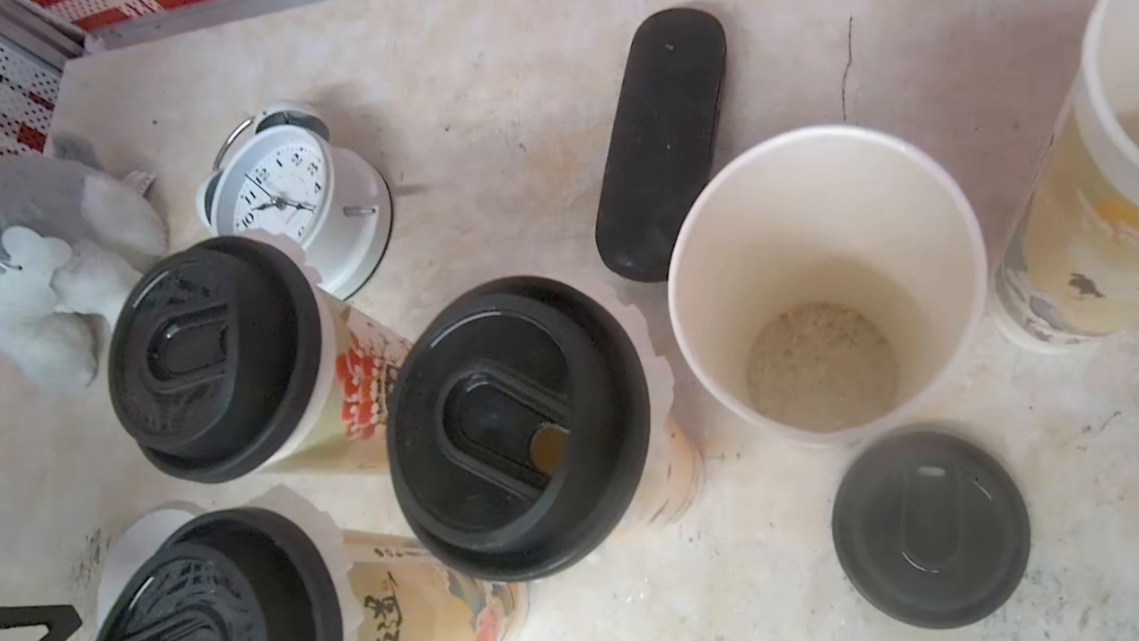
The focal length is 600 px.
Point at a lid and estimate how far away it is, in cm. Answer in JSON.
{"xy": [521, 396], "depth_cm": 17.9}
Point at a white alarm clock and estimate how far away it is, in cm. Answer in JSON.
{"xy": [294, 186], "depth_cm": 42.4}
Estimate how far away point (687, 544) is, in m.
0.344
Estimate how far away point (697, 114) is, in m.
0.360
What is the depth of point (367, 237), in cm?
43.1
